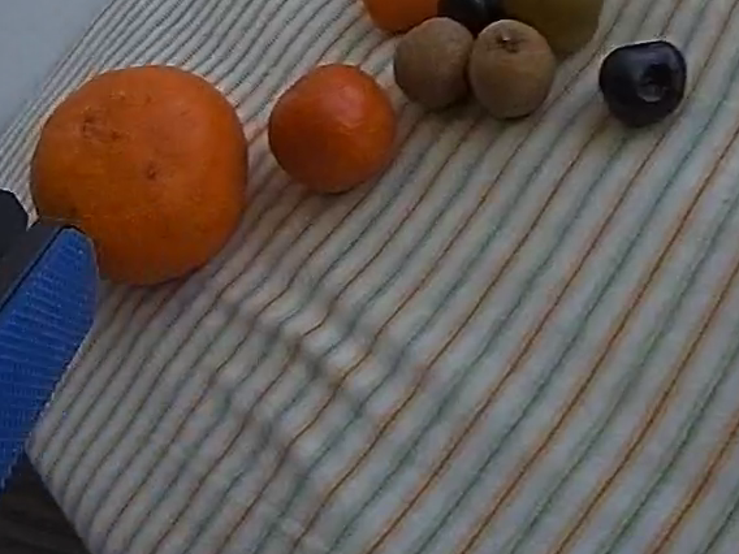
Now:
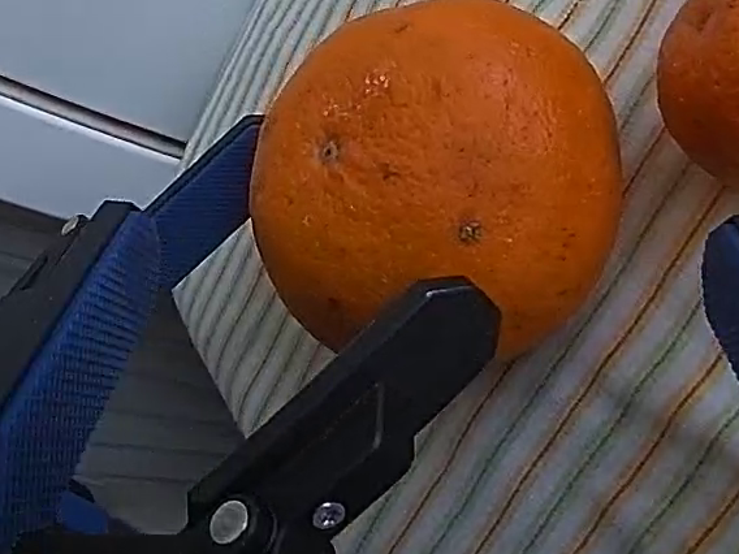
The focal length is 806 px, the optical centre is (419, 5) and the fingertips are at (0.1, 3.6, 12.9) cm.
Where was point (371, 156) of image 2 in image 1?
[107, 128]
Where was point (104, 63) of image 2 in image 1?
out of view
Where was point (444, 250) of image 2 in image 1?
[136, 180]
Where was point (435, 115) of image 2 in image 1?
[145, 112]
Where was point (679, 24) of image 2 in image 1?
[283, 95]
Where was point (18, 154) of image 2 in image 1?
out of view
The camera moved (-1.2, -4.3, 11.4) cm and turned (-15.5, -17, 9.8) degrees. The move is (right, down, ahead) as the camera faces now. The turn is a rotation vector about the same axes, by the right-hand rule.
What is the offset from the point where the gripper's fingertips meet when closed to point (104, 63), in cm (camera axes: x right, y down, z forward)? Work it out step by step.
Same point in image 1: out of view, so can't triangulate
Depth ≈ 27.1 cm
Right of the camera ≈ -11.2 cm
Down from the camera ≈ 2.1 cm
Offset = (right, down, depth) - fingertips = (-11.2, 2.1, 27.1) - (0.1, 3.6, 12.9) = (-11.3, -1.5, 14.2) cm
Between the fingers? no
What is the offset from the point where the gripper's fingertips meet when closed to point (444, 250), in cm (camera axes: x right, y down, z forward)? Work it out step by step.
Same point in image 1: (136, 180)
Lens distortion: noticeable, but triangulation still works here
Without the rotation = (136, 180) rotated by (15.5, 17, -9.8) degrees = (403, -22)
Disparity in y = -22 - 250 = -272 px
Pixels from centre = -22 - 5 = -27 px
Depth = (focal length * move down - pixels from centre * move ahead) / disparity = (806 * (-4.3) - (-27) * 11.4) / (-272) = (-3465.8 - (-307.8)) / (-272) = -3158 / (-272) = 11.6 cm
Right of the camera = (x - centre x) * depth / focal length = (444 - 419) * 11.6 / 806 = 0.4 cm
Down from the camera = (y - centre y) * depth / focal length = (250 - 5) * 11.6 / 806 = 3.5 cm
Offset = (right, down, depth) - fingertips = (0.4, 3.5, 11.6) - (0.1, 3.6, 12.9) = (0.3, -0.1, -1.3) cm
Between the fingers? yes
